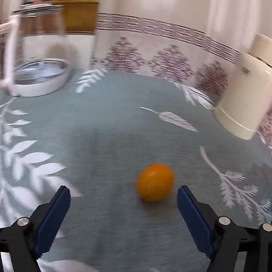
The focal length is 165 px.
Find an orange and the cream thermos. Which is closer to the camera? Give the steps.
Orange: pixel (155, 182), depth ≈ 15.7 cm
Cream thermos: pixel (250, 87), depth ≈ 25.2 cm
Depths: 15.7 < 25.2
Closer: orange
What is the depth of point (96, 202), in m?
0.16
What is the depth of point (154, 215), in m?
0.16
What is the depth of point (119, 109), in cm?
28.5
